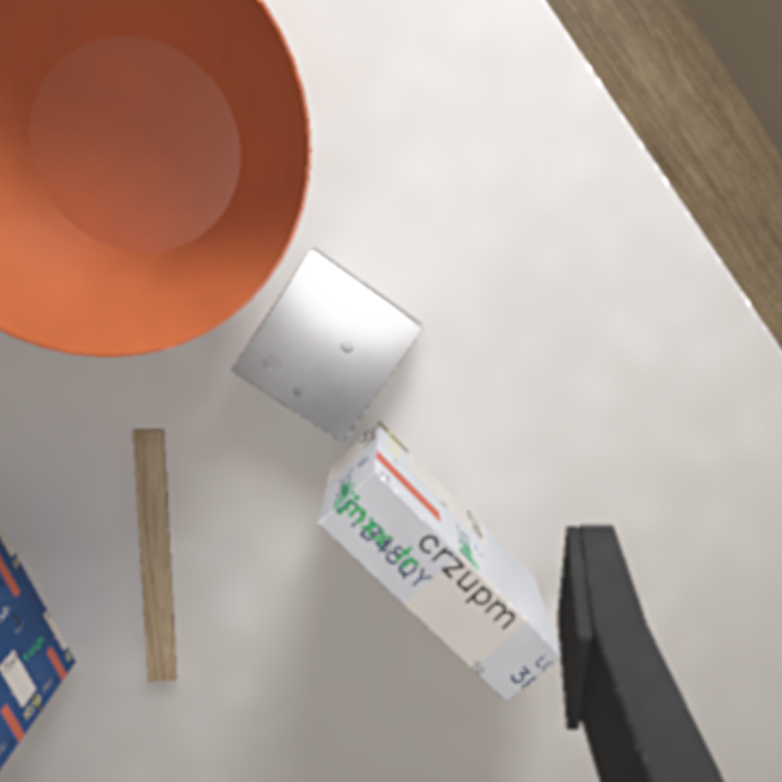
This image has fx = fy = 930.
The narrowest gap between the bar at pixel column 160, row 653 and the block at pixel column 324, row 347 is 0.052 meters.
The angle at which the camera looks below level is 79 deg.
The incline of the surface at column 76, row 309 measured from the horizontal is 62 deg.
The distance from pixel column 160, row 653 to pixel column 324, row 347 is 0.195 meters.
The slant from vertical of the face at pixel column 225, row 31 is 33 deg.
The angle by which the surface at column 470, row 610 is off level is 0 deg.
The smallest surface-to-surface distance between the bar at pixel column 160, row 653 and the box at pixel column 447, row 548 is 0.085 meters.
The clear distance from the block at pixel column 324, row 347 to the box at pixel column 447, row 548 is 0.007 meters.
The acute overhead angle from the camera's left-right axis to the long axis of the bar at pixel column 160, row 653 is 89 deg.
